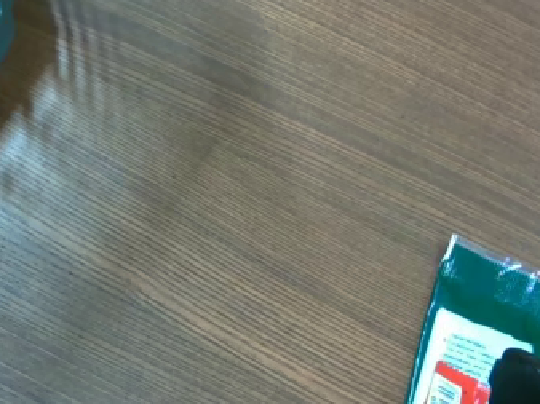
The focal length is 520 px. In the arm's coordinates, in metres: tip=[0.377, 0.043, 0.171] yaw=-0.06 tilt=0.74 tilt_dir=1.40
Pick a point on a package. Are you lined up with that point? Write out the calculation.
Package: pixel (504, 307)
Where the gripper would land if it went straight down: (186, 359)
Gap right in the picture ≈ 0.180 m
Gap up in the picture ≈ 0.029 m
Picture right, in the arm's axes = (cos(yaw), sin(yaw)) = (cos(-0.06), sin(-0.06)) = (0.998, -0.060)
Picture up, in the arm's axes = (-sin(yaw), cos(yaw)) = (0.060, 0.998)
Move = gap right * picture right + gap up * picture up = 0.180 * (0.998, -0.060) + 0.029 * (0.060, 0.998) = (0.181, 0.018) m
Target = tip + move = (0.377, 0.043) + (0.181, 0.018) = (0.558, 0.061) m
Length of the move = sqrt(0.181^2 + 0.018^2) = 0.182 m
Lined up (within 0.02 m)? 0.182 >= 0.02, so no
